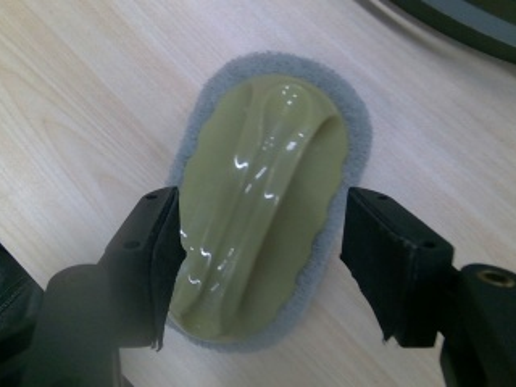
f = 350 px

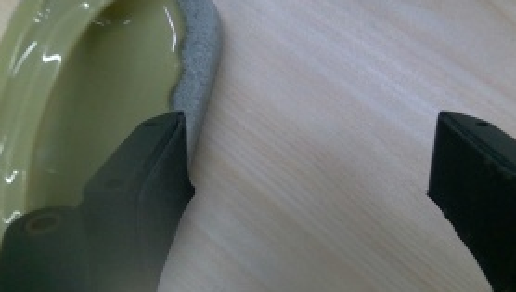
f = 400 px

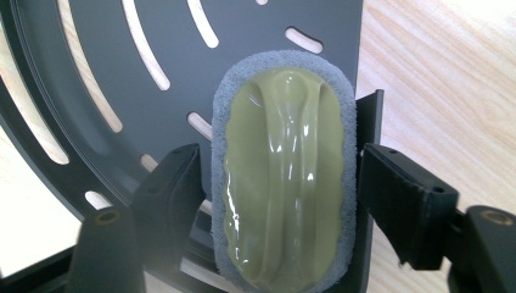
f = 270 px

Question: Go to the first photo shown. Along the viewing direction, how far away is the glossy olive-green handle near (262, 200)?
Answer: 4.7 in

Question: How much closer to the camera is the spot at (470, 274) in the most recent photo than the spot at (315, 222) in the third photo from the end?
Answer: 3.2 in

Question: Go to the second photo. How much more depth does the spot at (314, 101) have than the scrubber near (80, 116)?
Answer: 1.2 in

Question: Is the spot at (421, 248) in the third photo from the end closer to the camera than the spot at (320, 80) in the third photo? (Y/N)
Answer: Y

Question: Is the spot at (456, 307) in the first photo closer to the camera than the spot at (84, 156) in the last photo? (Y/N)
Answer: Y

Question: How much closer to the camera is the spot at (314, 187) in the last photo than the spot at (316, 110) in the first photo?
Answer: 1.2 in

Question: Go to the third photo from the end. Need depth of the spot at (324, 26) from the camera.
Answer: 6.6 in

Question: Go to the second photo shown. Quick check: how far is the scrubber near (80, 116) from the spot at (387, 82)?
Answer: 4.5 in

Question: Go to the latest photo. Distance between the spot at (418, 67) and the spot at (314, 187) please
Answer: 4.9 in

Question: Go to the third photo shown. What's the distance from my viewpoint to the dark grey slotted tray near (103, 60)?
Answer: 6.5 in

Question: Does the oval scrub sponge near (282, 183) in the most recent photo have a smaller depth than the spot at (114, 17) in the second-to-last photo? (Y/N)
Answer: Y

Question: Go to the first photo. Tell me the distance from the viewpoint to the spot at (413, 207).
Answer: 6.8 in

